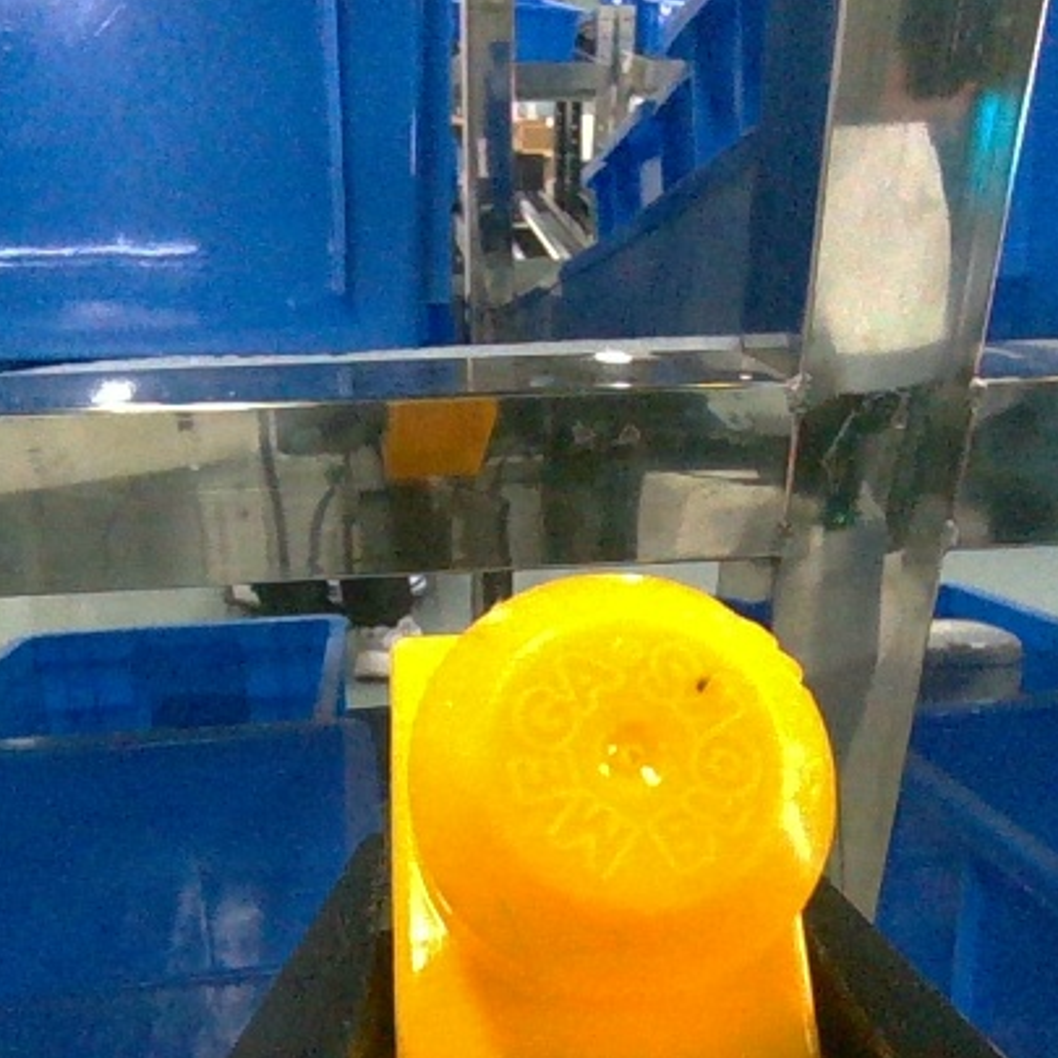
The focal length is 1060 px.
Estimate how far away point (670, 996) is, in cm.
7.0
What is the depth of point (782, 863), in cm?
6.5
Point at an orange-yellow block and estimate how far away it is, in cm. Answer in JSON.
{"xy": [620, 905], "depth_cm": 6.4}
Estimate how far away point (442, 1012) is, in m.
0.070
